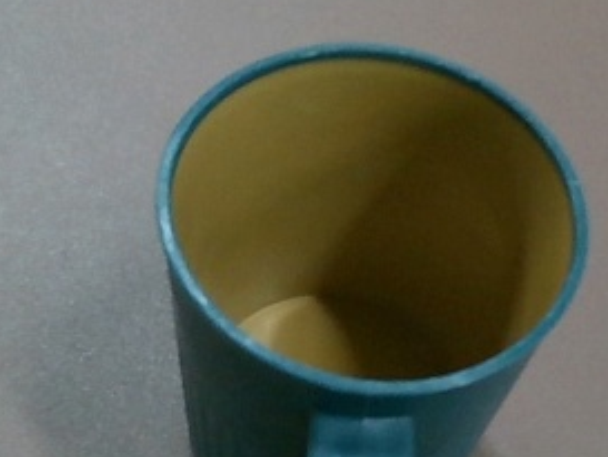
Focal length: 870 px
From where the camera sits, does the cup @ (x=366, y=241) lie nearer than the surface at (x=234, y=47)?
yes

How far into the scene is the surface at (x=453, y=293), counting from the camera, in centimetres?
Its depth is about 23 centimetres.

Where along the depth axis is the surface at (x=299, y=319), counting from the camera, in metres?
That's 0.25 metres.

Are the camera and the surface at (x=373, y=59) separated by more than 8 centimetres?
yes

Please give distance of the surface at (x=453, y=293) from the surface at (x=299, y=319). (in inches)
Around 2 inches, point to point.

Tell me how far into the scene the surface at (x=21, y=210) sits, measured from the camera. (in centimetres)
27 centimetres from the camera.

